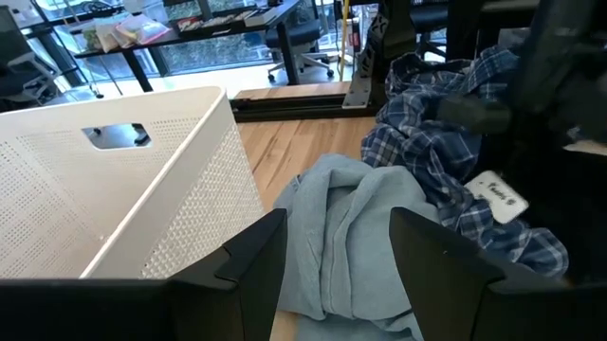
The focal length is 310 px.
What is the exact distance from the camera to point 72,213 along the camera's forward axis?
1.230 ft

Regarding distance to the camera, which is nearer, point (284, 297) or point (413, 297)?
point (413, 297)

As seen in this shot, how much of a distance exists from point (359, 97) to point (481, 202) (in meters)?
0.400

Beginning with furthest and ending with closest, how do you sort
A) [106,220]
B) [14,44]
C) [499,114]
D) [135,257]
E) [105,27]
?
[14,44], [105,27], [106,220], [499,114], [135,257]

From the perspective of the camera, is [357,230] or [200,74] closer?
[357,230]

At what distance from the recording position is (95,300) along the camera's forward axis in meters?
0.035

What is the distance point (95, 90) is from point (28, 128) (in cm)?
367.5

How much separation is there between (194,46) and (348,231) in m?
3.580

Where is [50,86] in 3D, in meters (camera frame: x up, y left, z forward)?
(0.904, 2.652, 3.150)

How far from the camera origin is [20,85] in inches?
114.28

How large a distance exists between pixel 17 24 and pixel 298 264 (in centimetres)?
429.7

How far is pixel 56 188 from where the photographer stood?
1.178 feet

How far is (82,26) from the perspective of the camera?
2103 mm

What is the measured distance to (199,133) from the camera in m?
0.189

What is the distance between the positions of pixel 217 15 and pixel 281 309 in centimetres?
215.7

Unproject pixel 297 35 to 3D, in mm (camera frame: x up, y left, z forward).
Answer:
(1212, 78, 2680)

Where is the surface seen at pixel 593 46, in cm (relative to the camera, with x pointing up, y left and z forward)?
(9.8, -22.2, 23.6)

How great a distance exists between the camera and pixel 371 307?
0.264 m

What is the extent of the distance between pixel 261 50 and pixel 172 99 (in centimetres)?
329.2

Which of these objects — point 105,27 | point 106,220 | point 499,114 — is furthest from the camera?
point 105,27

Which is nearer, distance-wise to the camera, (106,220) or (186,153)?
(186,153)

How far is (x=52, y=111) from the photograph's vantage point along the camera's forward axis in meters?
0.301

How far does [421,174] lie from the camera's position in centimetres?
32.6
